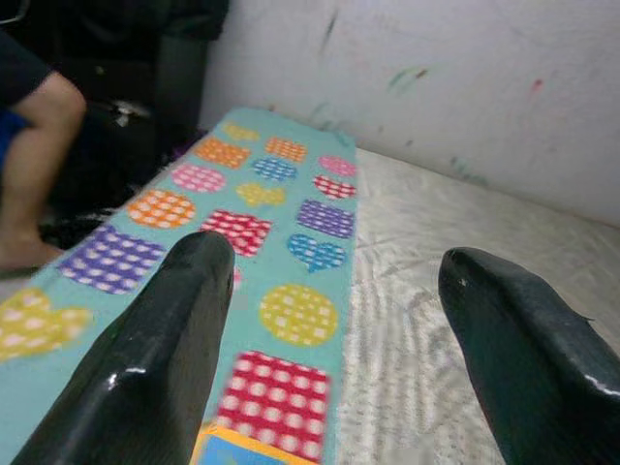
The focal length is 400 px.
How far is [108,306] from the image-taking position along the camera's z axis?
1.675 feet

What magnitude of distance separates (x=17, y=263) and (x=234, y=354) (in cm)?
72.9

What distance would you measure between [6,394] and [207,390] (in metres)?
0.432

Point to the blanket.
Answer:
(282, 194)

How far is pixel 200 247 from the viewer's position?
0.088 metres

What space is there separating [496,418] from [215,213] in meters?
0.733

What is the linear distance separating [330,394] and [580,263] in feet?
2.996

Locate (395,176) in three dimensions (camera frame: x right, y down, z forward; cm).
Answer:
(24.5, -17.6, 121.5)

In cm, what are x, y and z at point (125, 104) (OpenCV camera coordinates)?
(-51.1, -34.9, 104.8)

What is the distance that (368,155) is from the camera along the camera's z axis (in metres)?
1.302

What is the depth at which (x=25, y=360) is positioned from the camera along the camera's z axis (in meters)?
0.420

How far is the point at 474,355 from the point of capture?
0.085 metres

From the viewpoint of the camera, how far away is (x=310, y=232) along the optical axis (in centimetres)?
80.6

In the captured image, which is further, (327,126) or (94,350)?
(327,126)

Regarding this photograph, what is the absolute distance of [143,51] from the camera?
3.175ft

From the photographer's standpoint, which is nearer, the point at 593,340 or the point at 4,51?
the point at 593,340

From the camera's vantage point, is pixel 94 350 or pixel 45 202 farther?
pixel 45 202

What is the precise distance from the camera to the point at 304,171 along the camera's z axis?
1041 mm
